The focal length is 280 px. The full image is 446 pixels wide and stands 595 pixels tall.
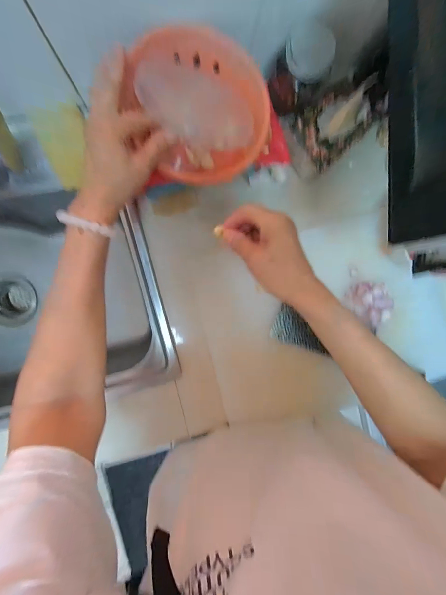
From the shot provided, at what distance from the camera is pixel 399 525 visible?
20.7cm

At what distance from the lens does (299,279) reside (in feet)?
0.885

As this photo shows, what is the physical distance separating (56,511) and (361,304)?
467 mm

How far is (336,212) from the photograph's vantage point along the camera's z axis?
491 millimetres

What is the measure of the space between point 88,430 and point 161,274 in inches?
10.14

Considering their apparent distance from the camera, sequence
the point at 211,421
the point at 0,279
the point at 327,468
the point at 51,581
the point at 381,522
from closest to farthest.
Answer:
the point at 51,581
the point at 381,522
the point at 327,468
the point at 211,421
the point at 0,279

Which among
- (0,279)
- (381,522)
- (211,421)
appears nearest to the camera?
(381,522)

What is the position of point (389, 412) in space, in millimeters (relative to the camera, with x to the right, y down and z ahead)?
(167, 115, 284)

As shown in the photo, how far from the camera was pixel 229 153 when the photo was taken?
40.9 cm

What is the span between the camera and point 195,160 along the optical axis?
395 mm

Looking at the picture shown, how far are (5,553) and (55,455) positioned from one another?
0.055 metres

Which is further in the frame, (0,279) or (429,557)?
(0,279)

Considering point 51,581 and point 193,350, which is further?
point 193,350

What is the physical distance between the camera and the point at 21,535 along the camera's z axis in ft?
0.562

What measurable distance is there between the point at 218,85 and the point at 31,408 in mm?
437

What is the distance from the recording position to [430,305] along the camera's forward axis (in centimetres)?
49.9

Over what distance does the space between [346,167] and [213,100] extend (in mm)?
230

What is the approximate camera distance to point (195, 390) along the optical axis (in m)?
0.477

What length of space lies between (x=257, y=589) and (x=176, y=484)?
0.798 ft

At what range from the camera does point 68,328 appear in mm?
267

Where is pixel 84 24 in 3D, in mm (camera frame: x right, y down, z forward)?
(-255, -503, 521)

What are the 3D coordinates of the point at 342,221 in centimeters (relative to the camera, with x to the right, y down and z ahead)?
(20.8, -13.1, 49.1)

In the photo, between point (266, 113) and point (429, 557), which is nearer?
point (429, 557)
